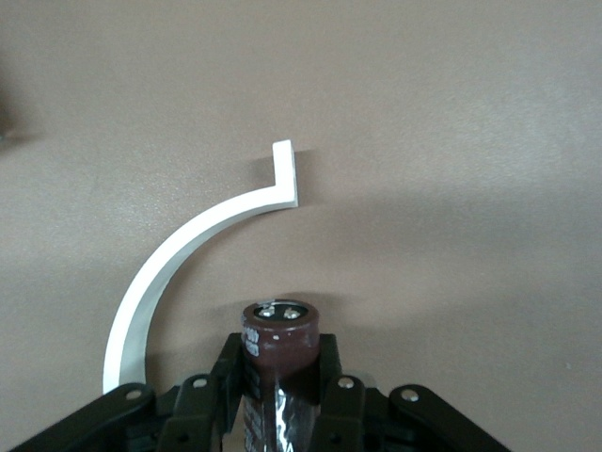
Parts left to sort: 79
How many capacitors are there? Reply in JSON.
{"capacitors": 1}
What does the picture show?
A black gripper holds a brown cylindrical capacitor above a plain beige-grey surface, with a curved white piece lying nearby.
How far away does the brown electrolytic capacitor located at 280,353 sit from the point where this was shot?
13.2 cm
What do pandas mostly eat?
Bamboo
How far off is the curved white bracket located at 188,249 from whoever took this picture?
15.3 cm
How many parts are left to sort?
79 parts
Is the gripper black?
Yes, the gripper is black.
